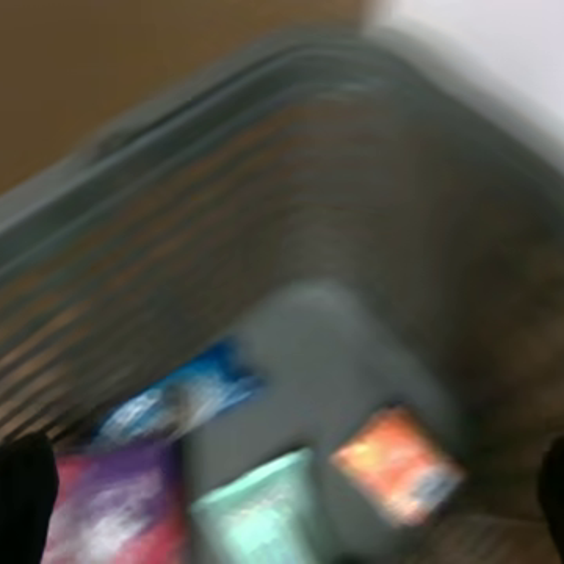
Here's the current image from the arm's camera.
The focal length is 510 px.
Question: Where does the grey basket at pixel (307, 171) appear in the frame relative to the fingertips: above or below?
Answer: The grey basket at pixel (307, 171) appears above the fingertips in the frame.

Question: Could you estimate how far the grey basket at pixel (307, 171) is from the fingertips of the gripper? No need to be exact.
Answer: Close to 10 in.

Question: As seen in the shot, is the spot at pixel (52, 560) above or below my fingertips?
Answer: The spot at pixel (52, 560) appears below the fingertips in the shot.

